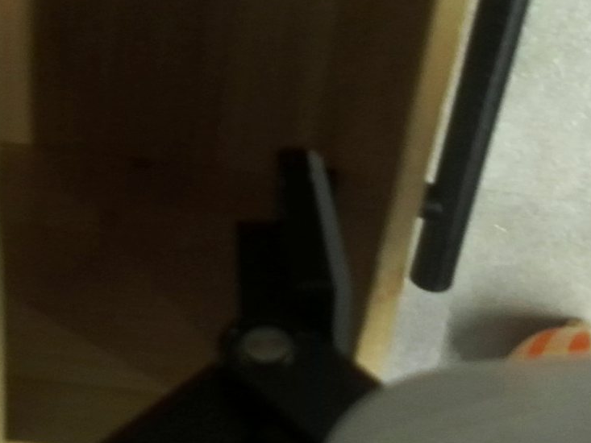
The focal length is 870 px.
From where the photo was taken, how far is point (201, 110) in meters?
0.292

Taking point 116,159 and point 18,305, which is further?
point 116,159

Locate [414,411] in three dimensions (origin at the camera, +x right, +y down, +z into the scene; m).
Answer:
(0.011, 0.017, 0.080)

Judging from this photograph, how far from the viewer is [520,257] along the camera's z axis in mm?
345

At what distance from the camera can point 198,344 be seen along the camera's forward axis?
223mm

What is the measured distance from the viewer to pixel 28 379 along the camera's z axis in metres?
0.204

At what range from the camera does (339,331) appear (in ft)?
0.380

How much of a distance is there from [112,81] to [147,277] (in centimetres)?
7.9

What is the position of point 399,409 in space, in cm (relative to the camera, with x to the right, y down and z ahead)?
(0.9, 1.7, 8.1)

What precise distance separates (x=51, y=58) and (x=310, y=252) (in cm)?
19.4

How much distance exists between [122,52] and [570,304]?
0.665 feet

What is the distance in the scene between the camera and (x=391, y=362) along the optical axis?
14.60 inches

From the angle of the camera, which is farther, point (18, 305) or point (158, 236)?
point (158, 236)

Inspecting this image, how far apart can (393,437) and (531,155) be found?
0.855ft

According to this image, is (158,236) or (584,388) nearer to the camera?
(584,388)

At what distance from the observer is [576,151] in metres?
0.322

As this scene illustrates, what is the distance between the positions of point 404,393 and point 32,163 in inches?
9.15

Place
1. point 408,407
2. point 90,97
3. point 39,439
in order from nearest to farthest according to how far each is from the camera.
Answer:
point 408,407
point 39,439
point 90,97

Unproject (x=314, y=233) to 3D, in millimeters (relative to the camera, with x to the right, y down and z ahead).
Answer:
(3, 2, 122)

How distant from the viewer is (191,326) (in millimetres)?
228

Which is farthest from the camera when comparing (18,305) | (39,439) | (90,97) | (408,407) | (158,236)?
(90,97)

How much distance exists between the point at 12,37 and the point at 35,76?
1.5cm

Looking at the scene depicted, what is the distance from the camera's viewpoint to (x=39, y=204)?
0.268 meters
